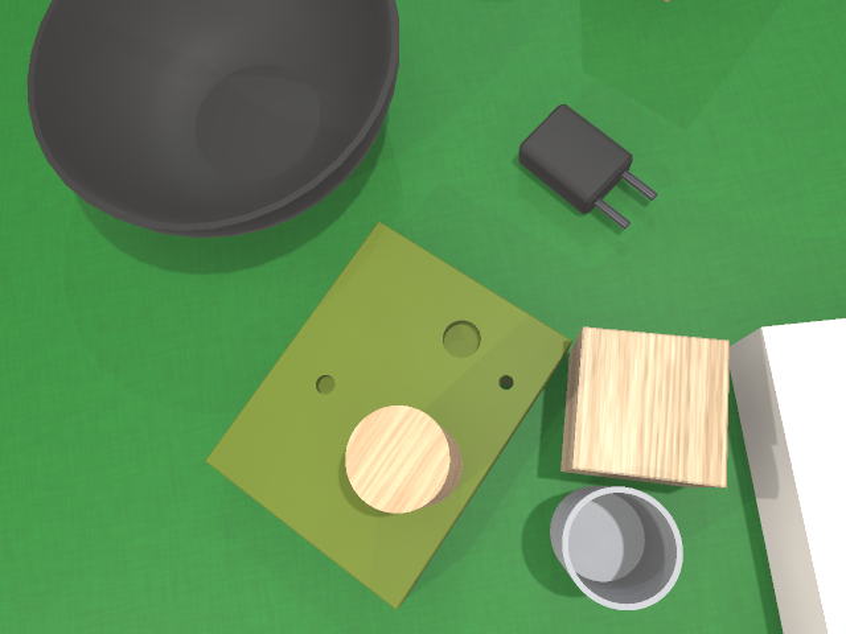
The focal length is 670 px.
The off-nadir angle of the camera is 15°.
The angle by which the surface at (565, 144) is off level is 0°.
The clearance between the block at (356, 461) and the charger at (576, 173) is 6.1 cm.
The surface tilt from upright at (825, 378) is 90°.
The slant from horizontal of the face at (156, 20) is 55°.
